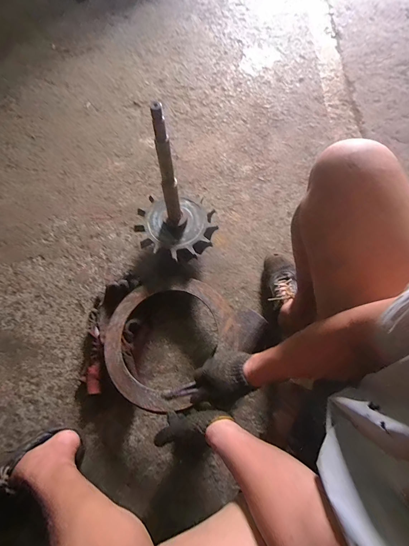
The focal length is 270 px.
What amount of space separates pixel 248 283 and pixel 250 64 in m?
1.046

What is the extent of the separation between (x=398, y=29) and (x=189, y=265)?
161.0cm

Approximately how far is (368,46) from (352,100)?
0.417 meters

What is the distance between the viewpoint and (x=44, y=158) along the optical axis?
104.0 cm

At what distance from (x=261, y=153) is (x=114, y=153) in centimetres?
55.6

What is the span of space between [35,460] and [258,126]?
49.01 inches

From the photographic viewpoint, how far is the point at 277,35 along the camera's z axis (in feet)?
4.291

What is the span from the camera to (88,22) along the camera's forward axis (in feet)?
4.363

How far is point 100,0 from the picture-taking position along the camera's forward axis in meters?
1.510

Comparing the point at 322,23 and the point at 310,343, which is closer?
the point at 310,343

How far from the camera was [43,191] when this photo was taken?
3.229 feet

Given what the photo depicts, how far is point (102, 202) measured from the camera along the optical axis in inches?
37.86

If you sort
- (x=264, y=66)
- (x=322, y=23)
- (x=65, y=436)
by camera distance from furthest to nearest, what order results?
(x=322, y=23) > (x=264, y=66) > (x=65, y=436)

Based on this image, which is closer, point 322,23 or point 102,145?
point 102,145

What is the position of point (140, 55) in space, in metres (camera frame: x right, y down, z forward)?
(-0.295, -0.996, 1.247)

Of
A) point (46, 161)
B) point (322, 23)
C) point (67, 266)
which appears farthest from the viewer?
point (322, 23)

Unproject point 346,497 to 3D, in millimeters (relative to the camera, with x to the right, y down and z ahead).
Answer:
(156, 247, 299)

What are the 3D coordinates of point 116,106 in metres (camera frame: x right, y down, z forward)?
(-0.362, -0.687, 1.125)

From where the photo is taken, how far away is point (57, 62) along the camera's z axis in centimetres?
120.7

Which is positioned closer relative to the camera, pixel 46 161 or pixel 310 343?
pixel 310 343

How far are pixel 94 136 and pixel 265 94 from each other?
73.4 centimetres

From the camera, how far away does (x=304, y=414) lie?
0.546 metres

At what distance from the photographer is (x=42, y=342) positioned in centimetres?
81.1
